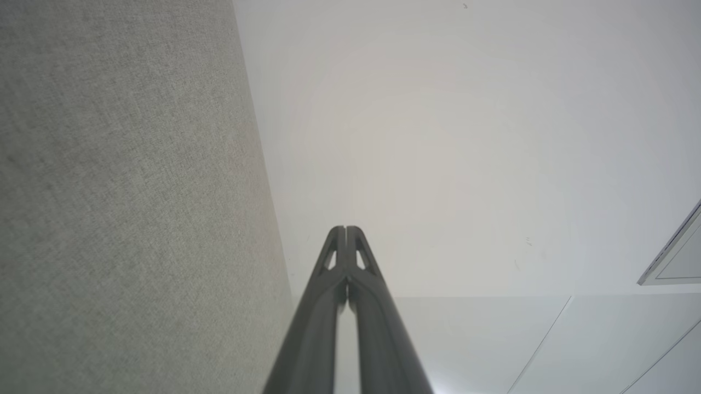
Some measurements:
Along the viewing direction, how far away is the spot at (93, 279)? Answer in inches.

It's about 5.3 inches away.

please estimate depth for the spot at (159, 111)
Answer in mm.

The spot at (159, 111) sits about 179 millimetres away.

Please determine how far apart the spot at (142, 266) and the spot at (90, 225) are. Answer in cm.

Around 4.2 centimetres, point to point.

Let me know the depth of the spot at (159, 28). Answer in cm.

I'd say 18.0 centimetres.

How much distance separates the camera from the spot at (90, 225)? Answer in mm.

The depth is 132 millimetres.

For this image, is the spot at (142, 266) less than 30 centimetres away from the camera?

yes

